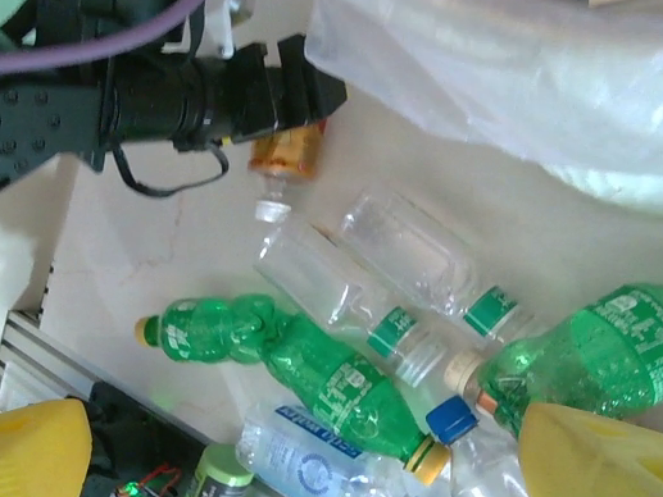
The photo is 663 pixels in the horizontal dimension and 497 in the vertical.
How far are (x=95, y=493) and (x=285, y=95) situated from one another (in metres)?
0.386

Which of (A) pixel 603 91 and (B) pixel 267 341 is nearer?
(A) pixel 603 91

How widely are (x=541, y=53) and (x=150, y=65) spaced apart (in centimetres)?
23.3

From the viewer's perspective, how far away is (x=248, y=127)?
334mm

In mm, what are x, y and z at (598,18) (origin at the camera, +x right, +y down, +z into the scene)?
(43, -37, 83)

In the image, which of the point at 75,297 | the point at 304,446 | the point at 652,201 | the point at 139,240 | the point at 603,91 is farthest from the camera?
the point at 75,297

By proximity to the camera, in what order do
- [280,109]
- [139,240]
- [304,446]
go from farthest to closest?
[139,240] > [304,446] > [280,109]

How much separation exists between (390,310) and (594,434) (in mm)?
296

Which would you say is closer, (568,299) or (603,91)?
(603,91)

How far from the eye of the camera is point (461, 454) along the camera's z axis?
0.343m

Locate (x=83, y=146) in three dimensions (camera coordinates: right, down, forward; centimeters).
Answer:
(-12.8, -5.3, 25.1)

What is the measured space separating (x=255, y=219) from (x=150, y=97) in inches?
8.84

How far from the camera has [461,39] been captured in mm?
100

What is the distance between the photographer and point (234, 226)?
0.498 m

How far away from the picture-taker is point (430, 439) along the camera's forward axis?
0.357m

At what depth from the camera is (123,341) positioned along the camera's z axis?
0.559 m

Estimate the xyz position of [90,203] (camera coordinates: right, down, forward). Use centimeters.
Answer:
(-30.3, -5.7, 61.1)

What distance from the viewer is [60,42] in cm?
23.8

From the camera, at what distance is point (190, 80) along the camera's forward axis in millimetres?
294

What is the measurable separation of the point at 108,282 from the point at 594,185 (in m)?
0.517

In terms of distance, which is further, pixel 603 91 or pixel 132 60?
pixel 132 60

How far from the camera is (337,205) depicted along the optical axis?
44.6cm

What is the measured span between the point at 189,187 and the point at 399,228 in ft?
0.870
